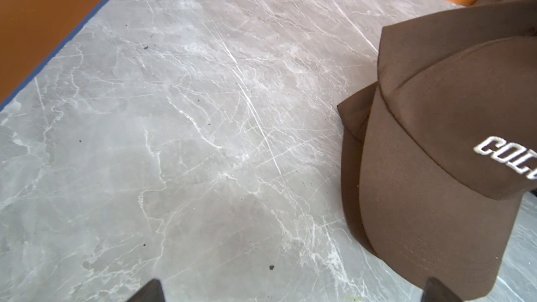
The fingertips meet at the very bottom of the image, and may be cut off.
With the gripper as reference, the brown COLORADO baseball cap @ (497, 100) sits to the right.
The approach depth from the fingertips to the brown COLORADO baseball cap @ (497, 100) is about 10.5 centimeters.
